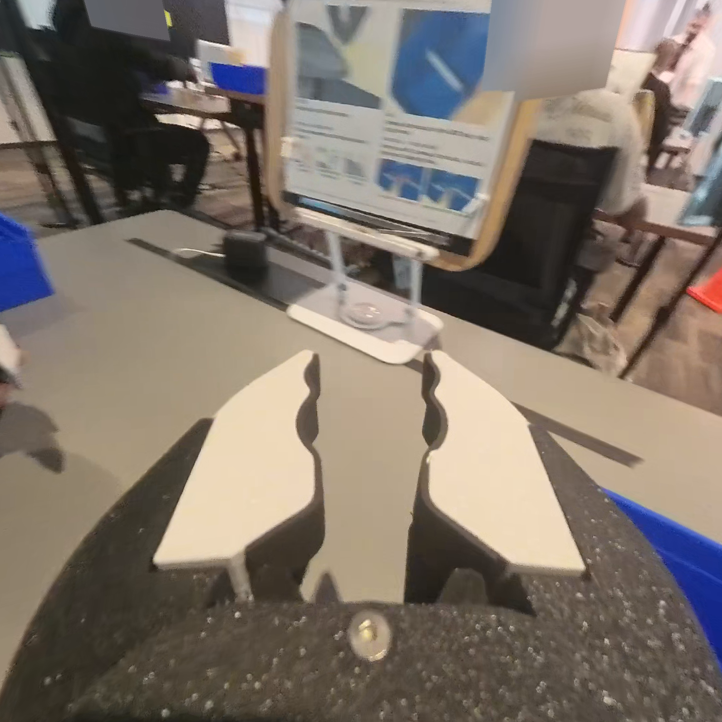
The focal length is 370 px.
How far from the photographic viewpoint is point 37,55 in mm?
1083

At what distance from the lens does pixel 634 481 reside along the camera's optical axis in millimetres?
396

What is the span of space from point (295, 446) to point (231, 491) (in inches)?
0.67

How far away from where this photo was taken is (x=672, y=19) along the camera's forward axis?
478.8cm

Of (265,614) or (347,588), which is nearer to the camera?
(265,614)

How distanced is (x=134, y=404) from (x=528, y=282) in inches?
40.81

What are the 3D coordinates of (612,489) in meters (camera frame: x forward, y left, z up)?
(0.386, -0.279, -0.143)

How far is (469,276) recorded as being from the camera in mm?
1189

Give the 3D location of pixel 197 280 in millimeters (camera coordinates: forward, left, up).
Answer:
(684, 294, 142)

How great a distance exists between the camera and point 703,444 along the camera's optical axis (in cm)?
44.8

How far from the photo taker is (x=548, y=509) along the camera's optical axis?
0.068 m

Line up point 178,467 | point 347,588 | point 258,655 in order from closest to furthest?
1. point 258,655
2. point 178,467
3. point 347,588

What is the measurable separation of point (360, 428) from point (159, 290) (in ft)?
1.472

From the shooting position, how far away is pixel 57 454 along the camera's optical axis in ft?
1.238

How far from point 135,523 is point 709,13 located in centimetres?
745.2

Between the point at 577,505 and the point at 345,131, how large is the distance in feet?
1.637

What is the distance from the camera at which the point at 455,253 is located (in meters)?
0.448

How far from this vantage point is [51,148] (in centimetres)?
425.2

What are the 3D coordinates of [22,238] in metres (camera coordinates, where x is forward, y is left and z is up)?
(0.560, 0.489, 0.174)

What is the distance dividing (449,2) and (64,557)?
604 millimetres

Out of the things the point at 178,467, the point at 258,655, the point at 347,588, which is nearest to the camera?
the point at 258,655

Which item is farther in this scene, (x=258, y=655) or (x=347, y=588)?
(x=347, y=588)
